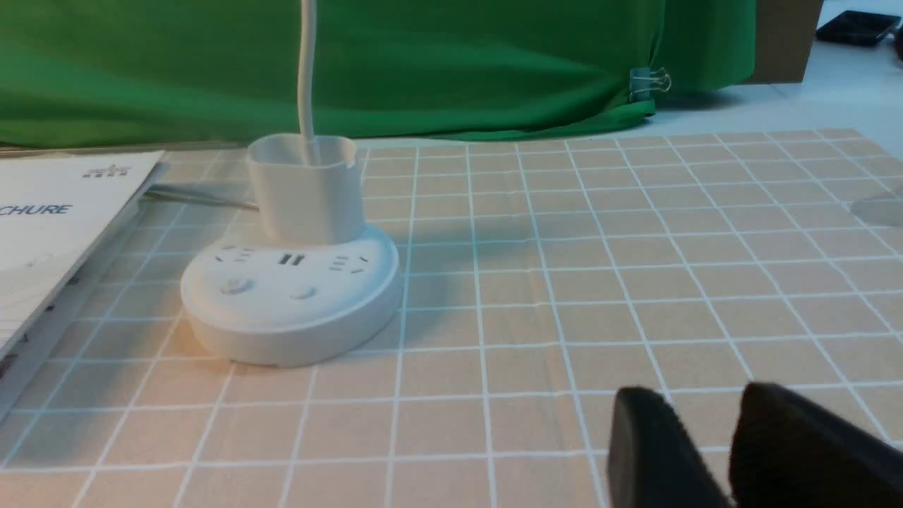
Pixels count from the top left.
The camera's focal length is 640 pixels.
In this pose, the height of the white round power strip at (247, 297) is 3 centimeters.
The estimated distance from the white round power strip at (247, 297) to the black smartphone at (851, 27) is 89 centimeters.
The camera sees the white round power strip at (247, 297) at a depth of 37 centimeters.
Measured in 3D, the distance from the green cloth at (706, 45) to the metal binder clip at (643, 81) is 8 centimeters.
